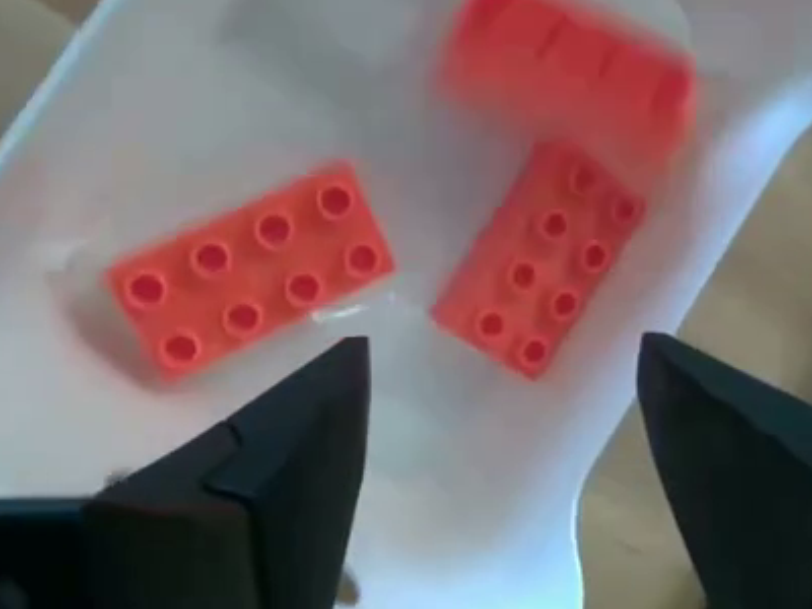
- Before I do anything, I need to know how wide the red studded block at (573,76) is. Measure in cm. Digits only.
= 4.0
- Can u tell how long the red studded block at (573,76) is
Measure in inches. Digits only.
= 3.2
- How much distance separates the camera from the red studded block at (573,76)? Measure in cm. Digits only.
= 20.1
